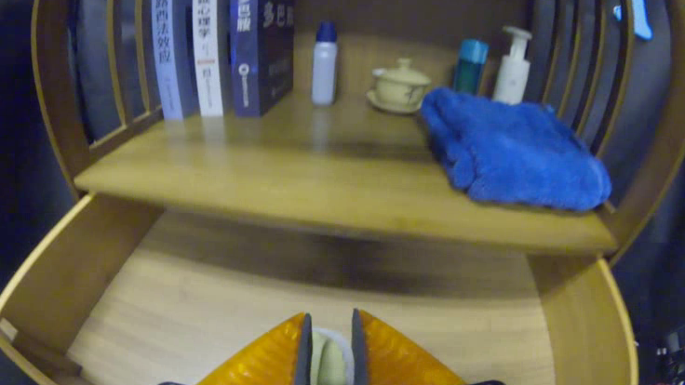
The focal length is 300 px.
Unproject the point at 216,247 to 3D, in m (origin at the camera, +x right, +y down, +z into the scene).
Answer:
(-0.148, 0.074, 0.331)

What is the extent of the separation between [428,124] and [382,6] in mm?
261

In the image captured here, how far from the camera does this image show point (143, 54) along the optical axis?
0.279m

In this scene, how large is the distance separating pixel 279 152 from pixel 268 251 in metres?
0.132

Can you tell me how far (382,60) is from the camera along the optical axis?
44.8 cm

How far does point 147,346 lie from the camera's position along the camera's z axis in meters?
0.213

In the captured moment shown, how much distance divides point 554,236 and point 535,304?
0.138 meters

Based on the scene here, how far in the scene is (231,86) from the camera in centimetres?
35.9

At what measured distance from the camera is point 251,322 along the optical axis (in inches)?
10.06

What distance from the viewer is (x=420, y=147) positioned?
1.040ft

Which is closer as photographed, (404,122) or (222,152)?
(222,152)

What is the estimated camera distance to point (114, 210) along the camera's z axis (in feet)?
0.875

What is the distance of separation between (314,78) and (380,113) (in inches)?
4.20

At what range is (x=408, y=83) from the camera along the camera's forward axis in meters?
0.360

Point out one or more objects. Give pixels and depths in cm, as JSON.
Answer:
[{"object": "open drawer", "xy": [179, 302], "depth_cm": 26.3}, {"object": "bench", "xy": [329, 182], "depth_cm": 24.4}]

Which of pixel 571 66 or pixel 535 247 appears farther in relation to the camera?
pixel 571 66

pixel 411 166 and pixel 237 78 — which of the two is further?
pixel 237 78

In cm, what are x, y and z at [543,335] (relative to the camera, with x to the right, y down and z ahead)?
(21.9, 17.4, 24.1)
